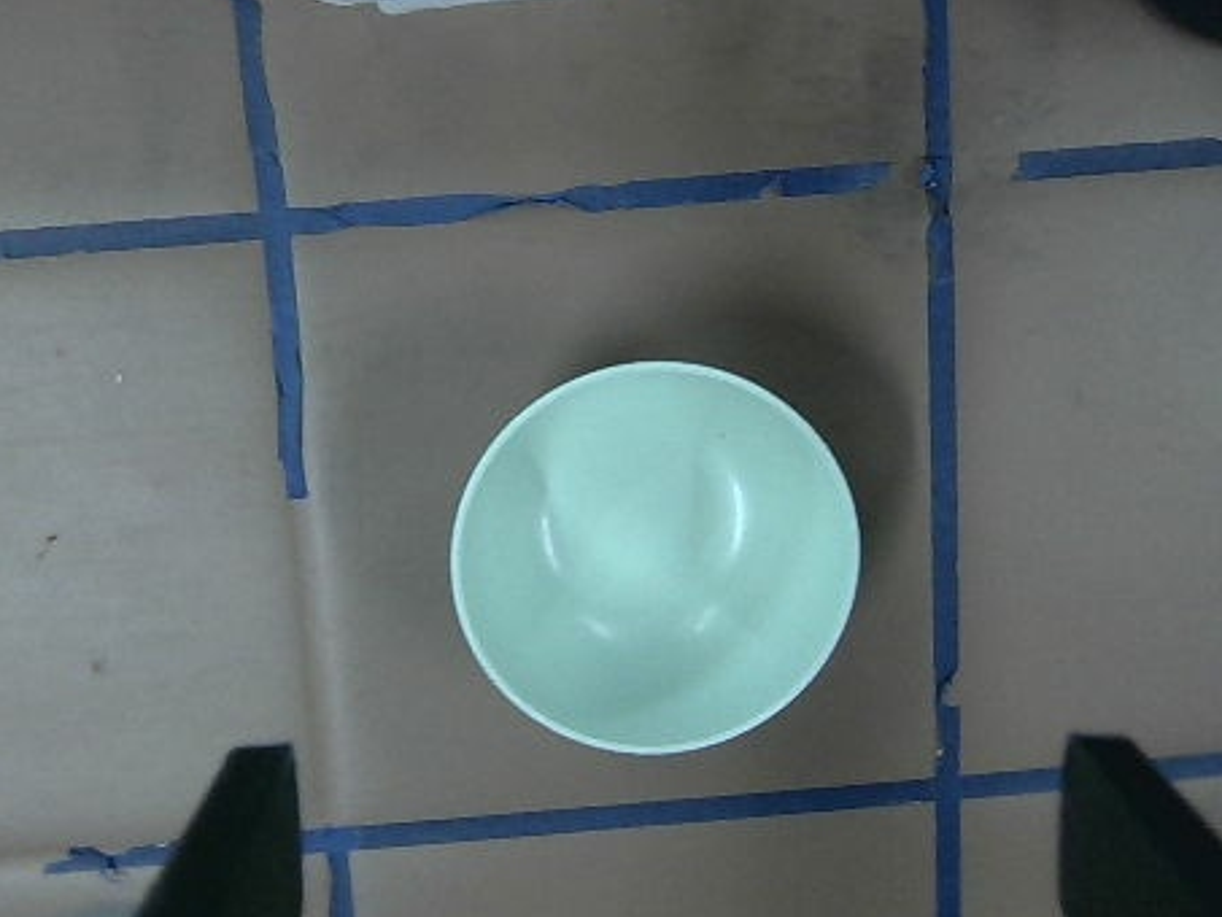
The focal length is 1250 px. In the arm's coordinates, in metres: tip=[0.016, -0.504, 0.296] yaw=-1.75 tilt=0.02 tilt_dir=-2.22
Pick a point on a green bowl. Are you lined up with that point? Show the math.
Green bowl: at (656, 559)
Where the gripper would land: (603, 403)
Error right in the image ≈ 0.019 m
Error up in the image ≈ -0.063 m
Image right, in the arm's axes = (cos(yaw), sin(yaw)) = (cos(-1.75), sin(-1.75)) = (-0.178, -0.984)
Image up, in the arm's axes = (-sin(yaw), cos(yaw)) = (0.984, -0.178)
Move = error right × image right + error up × image up = 0.019 × (-0.178, -0.984) + (-0.063) × (0.984, -0.178) = (-0.065, -0.007) m
Target = tip + move = (0.016, -0.504) + (-0.065, -0.007) = (-0.049, -0.511) m
Distance to move = √((-0.065)² + (-0.007)²) = 0.065 m
Lined up (within 0.02 m)? 0.065 ≥ 0.02, so no
